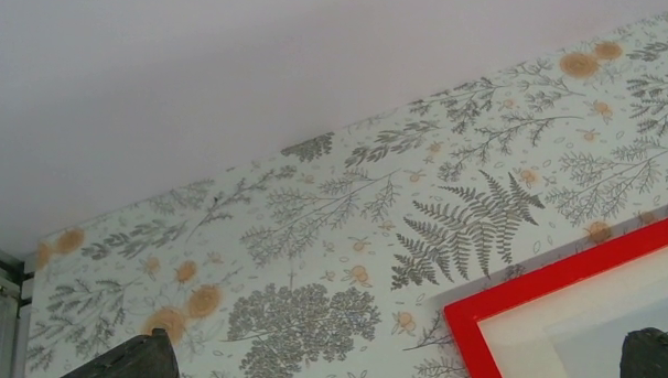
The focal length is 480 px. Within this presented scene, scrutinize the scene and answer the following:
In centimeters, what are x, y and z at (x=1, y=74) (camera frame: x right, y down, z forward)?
(-24.7, -8.6, 38.2)

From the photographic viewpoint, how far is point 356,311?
0.401 metres

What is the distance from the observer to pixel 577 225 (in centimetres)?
39.7

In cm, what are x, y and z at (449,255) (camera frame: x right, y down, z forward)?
(10.1, 5.8, 40.9)

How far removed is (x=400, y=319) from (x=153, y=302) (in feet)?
0.740

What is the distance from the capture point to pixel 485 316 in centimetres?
35.6

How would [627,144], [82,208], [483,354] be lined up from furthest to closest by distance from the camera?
[82,208]
[627,144]
[483,354]

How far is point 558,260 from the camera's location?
38.4 cm

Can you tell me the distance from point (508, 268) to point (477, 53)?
23.6 cm

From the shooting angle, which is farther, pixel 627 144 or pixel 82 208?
pixel 82 208

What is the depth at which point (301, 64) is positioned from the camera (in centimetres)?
44.8

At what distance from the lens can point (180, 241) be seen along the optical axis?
0.483 meters

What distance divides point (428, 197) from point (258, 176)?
0.179 metres

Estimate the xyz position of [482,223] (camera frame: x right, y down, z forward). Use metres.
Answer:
(0.134, 0.031, 0.419)

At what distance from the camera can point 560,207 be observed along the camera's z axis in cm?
41.0

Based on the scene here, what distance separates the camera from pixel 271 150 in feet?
1.705

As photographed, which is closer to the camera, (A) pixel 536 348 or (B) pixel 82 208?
(A) pixel 536 348

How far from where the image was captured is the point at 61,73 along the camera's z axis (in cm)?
39.4

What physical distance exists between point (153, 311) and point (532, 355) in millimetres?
325

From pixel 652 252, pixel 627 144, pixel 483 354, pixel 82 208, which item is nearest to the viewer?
pixel 483 354

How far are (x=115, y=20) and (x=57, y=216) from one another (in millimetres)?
234

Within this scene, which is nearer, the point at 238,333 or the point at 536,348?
the point at 536,348

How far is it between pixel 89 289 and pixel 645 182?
52.5 centimetres
